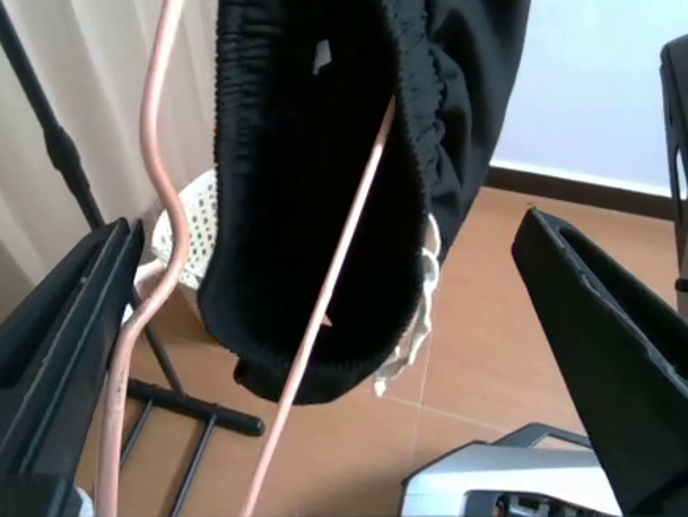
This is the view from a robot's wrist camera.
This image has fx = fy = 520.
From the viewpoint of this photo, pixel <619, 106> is 142 centimeters away.
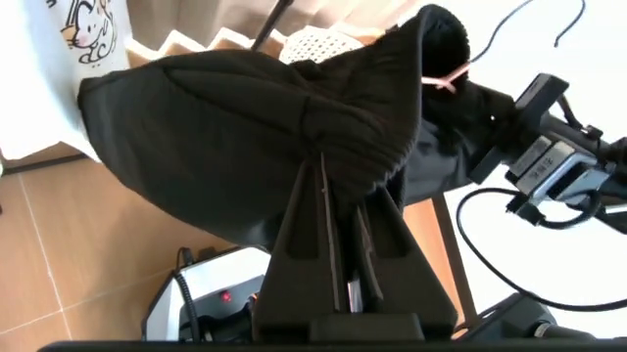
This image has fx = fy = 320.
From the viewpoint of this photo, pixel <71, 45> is 47 centimeters away.
